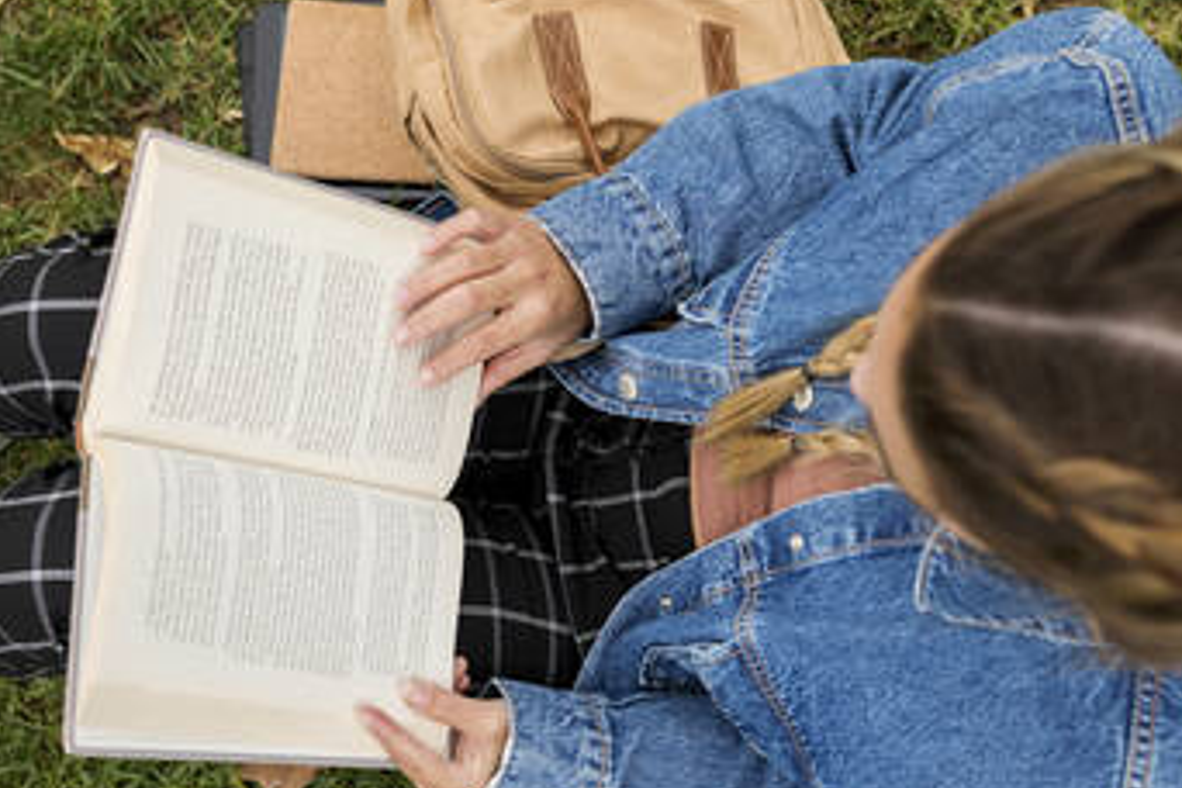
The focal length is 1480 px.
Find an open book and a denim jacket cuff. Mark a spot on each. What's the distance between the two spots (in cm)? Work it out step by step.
Open book: pixel (260, 478), depth ≈ 82.1 cm
Denim jacket cuff: pixel (547, 768), depth ≈ 84.2 cm
Gap in the image plane ≈ 22.8 cm
Depth gap = 84.2 − 82.1 = 2.1 cm
Total distance = √(gap in the image plane² + depth gap²) = √(22.8² + 2.1²) = 22.9 cm
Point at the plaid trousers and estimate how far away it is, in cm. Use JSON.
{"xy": [22, 537], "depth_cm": 92.0}
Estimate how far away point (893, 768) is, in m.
0.80
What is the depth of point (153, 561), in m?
0.77
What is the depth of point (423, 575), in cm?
85.5
